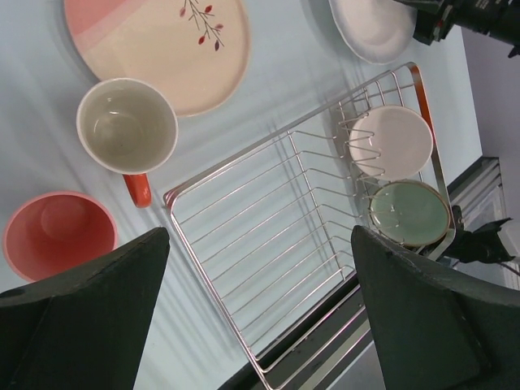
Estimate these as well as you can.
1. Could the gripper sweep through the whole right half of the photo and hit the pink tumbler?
no
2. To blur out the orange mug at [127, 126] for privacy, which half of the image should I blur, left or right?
left
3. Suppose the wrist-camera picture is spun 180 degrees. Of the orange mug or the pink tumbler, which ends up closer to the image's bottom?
the orange mug
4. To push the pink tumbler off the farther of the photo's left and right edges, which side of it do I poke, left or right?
left
